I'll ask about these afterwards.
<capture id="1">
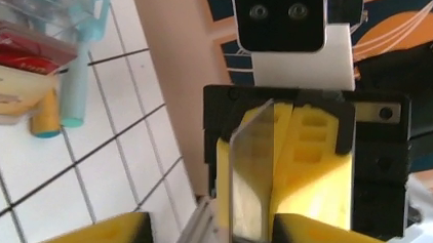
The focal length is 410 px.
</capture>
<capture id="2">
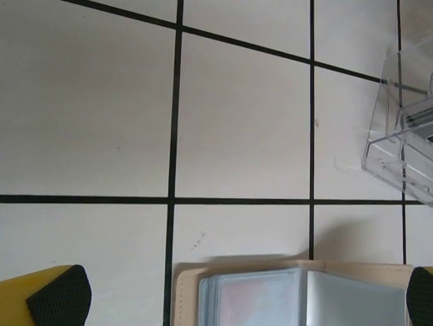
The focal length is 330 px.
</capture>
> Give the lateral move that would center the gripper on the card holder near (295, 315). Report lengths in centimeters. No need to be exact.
right: 3
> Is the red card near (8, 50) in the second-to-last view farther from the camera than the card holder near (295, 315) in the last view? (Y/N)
Y
